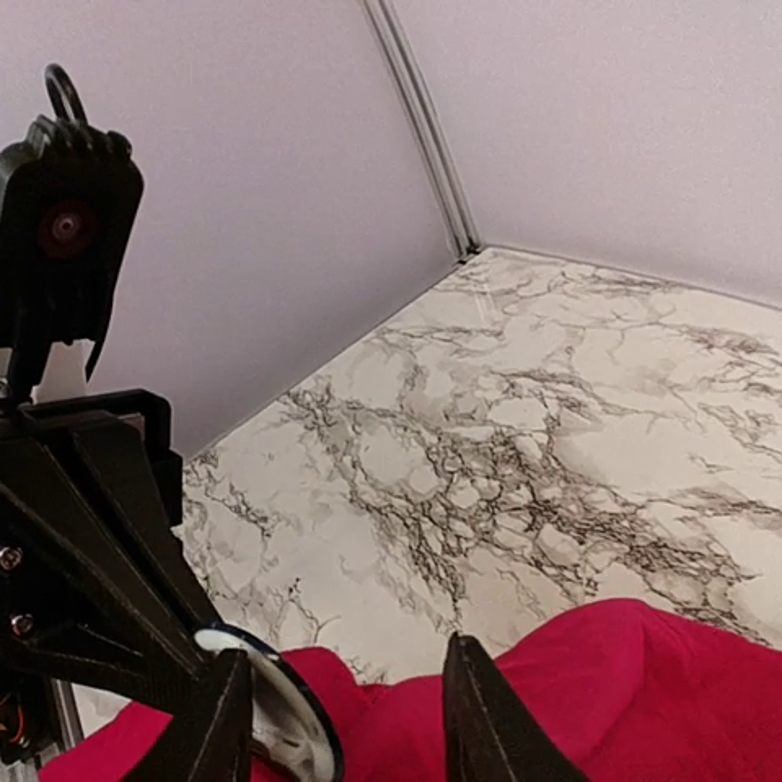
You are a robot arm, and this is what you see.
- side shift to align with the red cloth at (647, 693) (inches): right: 6.4
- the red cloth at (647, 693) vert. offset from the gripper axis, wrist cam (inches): down: 6.2
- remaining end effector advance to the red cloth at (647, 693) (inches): 3.0
